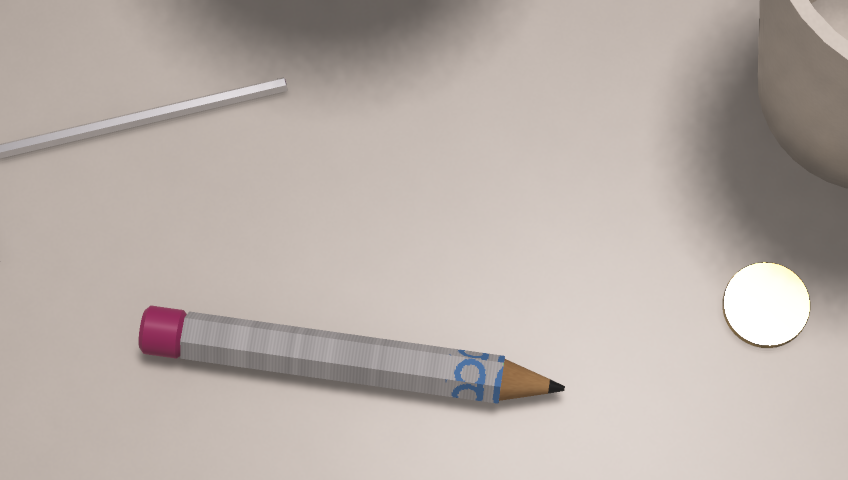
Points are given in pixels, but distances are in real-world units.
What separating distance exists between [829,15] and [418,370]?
0.124 metres

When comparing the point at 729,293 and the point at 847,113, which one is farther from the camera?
the point at 729,293

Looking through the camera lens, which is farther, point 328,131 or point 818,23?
point 328,131

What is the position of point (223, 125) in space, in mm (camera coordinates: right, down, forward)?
(-45, -26, 511)

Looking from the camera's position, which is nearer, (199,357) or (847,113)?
(847,113)

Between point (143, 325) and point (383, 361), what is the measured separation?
0.052 meters

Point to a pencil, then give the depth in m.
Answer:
[337,356], 0.485 m

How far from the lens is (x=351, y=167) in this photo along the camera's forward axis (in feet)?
1.666

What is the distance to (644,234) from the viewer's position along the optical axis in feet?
1.649

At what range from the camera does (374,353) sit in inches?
19.11

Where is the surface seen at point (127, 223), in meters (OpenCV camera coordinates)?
(-0.065, -0.004, 0.505)

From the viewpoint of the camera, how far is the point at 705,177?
50.6 cm

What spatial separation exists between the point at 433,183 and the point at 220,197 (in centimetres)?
4.7

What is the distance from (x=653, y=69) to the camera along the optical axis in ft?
1.685

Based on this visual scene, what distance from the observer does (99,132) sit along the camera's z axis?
50.8cm

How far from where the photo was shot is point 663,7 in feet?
1.699

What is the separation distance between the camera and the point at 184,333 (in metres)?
0.487

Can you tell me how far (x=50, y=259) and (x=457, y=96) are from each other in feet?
0.318
